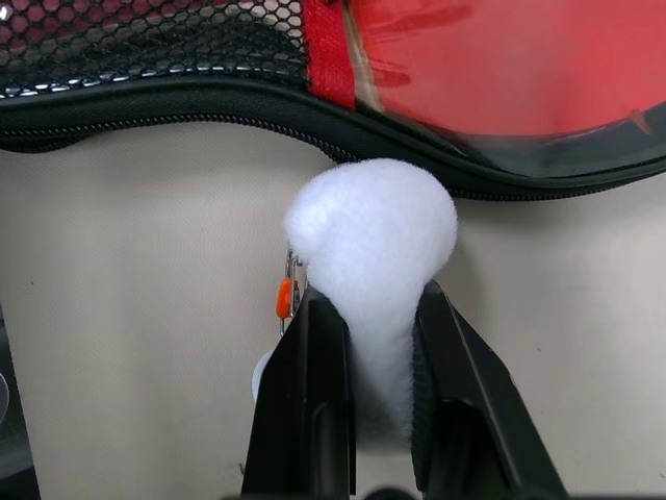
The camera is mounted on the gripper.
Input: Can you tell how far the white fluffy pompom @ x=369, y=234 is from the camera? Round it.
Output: 0.07 meters
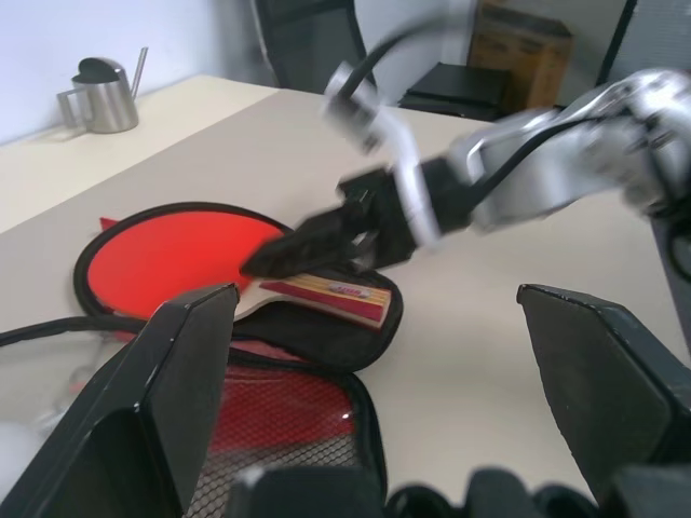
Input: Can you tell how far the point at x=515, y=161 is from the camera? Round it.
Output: 0.21 meters
